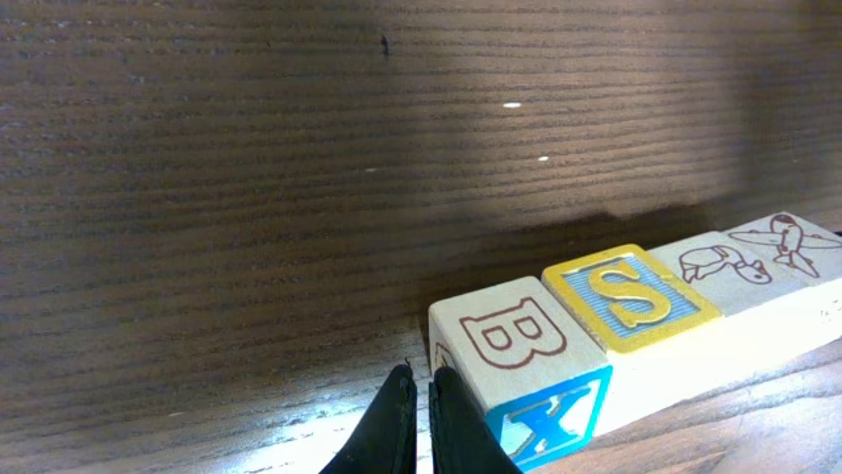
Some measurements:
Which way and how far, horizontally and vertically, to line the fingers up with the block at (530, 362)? 23 mm right, 11 mm up
